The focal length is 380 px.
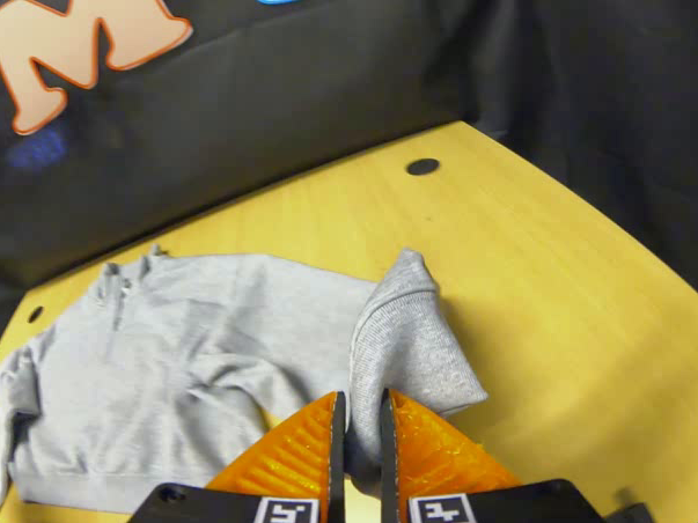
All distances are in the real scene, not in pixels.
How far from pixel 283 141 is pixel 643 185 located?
0.72 m

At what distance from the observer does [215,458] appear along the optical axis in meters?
0.27

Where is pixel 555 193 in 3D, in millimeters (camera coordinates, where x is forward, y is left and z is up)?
(428, -271, 99)

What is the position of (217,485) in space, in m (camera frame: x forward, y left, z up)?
(0.075, 0.035, -0.066)

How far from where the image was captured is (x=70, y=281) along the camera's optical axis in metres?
0.62

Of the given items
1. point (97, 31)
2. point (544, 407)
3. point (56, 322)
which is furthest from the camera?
point (56, 322)

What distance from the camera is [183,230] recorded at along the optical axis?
628 mm

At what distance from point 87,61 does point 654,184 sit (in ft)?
3.57

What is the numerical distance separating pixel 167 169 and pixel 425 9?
56.9 centimetres

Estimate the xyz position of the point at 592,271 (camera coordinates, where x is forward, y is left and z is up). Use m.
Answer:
(0.324, -0.249, -0.015)

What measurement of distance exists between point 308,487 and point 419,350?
9.8cm

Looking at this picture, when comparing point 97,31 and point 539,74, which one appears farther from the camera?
point 539,74

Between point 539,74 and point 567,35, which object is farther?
point 539,74

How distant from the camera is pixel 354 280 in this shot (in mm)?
402

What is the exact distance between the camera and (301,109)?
57.7cm

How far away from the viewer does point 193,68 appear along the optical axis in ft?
1.65

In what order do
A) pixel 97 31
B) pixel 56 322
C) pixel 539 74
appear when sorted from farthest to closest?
pixel 539 74 > pixel 56 322 > pixel 97 31

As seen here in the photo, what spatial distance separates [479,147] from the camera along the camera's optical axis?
0.57 m

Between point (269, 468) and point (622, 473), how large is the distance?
26.5 cm

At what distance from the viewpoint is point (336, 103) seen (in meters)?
0.58

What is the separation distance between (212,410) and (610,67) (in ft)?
2.81

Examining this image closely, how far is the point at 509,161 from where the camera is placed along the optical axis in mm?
512

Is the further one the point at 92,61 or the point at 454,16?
the point at 454,16
